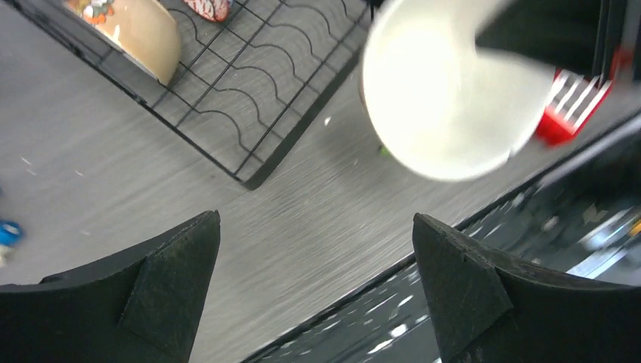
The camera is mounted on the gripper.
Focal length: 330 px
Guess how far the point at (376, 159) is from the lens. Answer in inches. 15.9 inches
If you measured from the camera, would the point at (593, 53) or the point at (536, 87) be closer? The point at (593, 53)
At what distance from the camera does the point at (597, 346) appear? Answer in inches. 2.1 inches
